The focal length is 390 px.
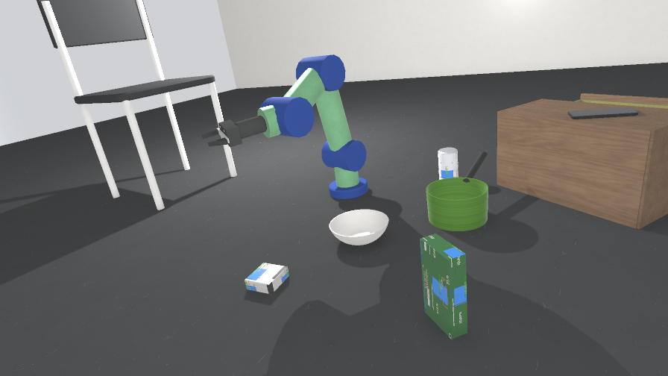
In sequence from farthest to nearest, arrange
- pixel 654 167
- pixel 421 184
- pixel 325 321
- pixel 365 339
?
pixel 421 184 → pixel 654 167 → pixel 325 321 → pixel 365 339

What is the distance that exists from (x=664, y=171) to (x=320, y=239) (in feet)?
2.891

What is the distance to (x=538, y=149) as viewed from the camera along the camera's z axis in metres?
1.156

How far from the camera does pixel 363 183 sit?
1.430 meters

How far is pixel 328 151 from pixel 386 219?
0.394 m

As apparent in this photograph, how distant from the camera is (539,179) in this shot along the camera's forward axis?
3.879ft

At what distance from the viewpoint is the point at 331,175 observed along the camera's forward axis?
5.456ft

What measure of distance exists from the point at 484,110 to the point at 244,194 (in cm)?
156.9

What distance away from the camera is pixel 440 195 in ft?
3.976

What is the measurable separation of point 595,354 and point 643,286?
24.2 centimetres

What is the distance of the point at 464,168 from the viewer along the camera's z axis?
59.77 inches

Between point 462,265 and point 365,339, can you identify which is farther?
point 365,339

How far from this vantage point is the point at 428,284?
2.472 feet

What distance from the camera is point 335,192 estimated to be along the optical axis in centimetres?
140.6

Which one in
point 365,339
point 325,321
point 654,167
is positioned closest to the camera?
point 365,339

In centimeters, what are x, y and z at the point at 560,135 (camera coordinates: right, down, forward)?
(62.2, -14.4, 108.2)

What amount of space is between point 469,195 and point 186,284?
0.845 metres

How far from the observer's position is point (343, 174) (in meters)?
1.395

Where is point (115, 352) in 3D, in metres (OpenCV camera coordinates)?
(-0.454, 0.341, 0.818)

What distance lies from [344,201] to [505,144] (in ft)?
1.832

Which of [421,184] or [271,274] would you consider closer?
[271,274]

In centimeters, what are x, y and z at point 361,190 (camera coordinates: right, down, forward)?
(9.7, 0.9, 140.1)
